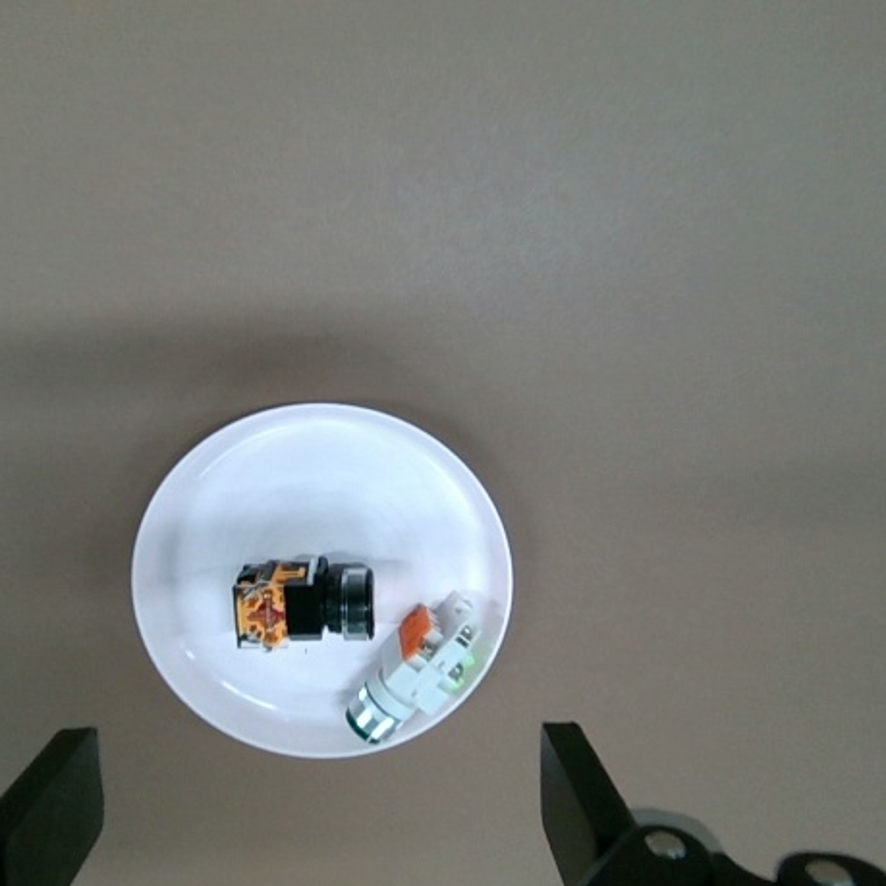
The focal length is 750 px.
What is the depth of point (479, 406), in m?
0.363
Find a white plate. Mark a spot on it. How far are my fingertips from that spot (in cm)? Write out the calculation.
Where the fingertips would meet: at (319, 738), depth ≈ 16.4 cm
White plate: at (298, 481), depth ≈ 36.7 cm
Ahead = object depth - fingertip depth = 36.7 - 16.4 = 20.3 cm
Right of the fingertips ≈ -2.4 cm
Down from the fingertips ≈ -5.2 cm
Straight-line distance = sqrt(ahead^2 + right^2 + down^2) = sqrt(20.3^2 + (-2.4)^2 + (-5.2)^2) = 21.1 cm
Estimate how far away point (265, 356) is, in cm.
35.6
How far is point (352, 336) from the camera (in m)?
0.354
